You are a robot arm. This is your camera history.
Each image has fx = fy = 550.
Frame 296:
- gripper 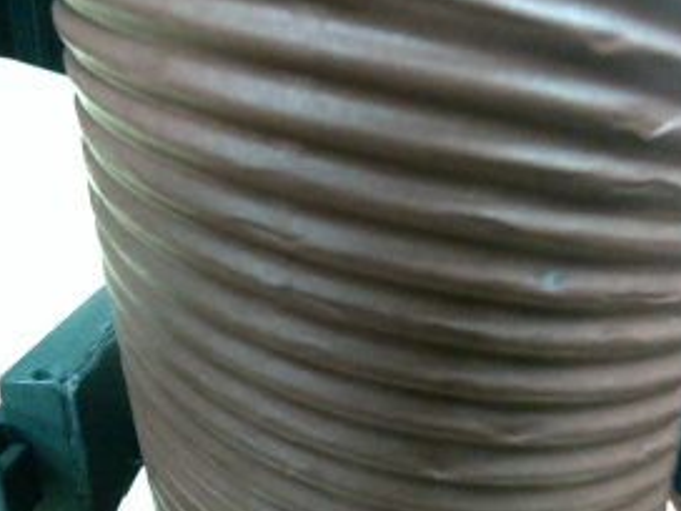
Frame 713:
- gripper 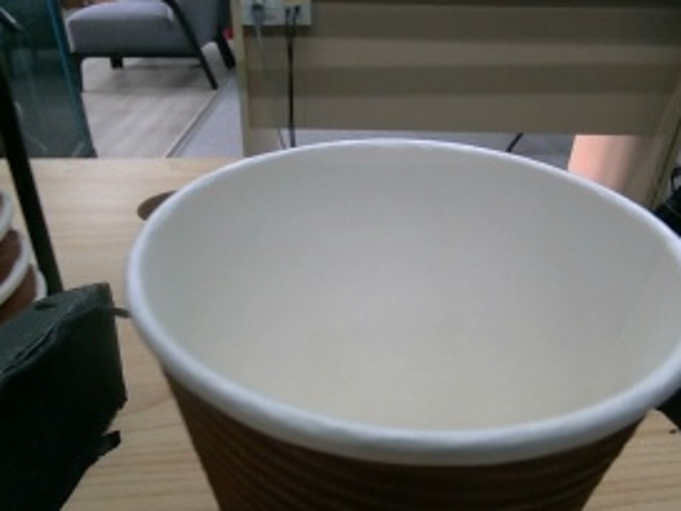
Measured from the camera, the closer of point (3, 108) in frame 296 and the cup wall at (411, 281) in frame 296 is the cup wall at (411, 281) in frame 296.
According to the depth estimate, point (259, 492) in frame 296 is 5 centimeters from the camera.
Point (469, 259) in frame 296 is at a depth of 4 centimeters.
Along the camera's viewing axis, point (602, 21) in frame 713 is 136 centimeters out.
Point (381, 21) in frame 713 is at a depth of 135 centimeters.
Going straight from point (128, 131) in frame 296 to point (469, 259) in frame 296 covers 3 centimeters.
